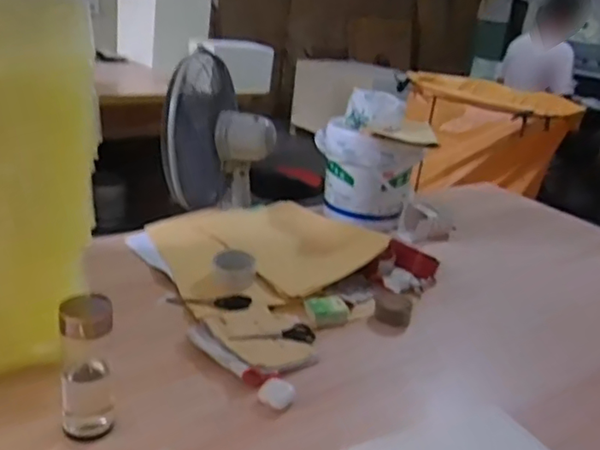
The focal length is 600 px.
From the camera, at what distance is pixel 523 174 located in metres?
2.263

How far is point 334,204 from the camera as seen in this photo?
1.561 metres

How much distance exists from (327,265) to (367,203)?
30.9cm

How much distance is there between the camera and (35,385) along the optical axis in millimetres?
860

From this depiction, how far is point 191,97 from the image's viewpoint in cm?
148.0

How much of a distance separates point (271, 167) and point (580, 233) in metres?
1.404

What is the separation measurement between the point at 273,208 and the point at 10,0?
0.861 m

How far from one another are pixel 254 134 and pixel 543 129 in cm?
111.8

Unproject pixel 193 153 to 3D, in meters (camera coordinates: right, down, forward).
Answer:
(-0.275, -0.184, 1.538)

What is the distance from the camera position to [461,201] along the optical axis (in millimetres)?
1779

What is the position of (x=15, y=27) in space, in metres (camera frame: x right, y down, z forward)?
(-0.341, -0.236, 0.713)

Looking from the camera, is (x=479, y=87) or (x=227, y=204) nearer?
(x=227, y=204)

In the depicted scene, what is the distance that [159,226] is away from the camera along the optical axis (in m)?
1.378

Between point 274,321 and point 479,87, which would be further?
point 479,87

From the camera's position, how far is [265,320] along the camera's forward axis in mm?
1066

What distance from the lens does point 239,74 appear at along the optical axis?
2.815 metres

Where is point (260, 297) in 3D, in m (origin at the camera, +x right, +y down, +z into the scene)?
(-0.075, 0.137, 1.125)

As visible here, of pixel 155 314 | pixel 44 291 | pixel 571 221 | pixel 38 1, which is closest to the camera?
pixel 38 1

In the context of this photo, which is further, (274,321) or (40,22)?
(274,321)

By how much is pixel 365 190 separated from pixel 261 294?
1.454 ft

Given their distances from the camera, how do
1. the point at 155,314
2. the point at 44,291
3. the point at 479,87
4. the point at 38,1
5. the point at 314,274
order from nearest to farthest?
the point at 38,1
the point at 44,291
the point at 155,314
the point at 314,274
the point at 479,87

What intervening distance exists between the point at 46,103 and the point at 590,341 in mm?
1320

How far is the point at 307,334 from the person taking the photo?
1.043m
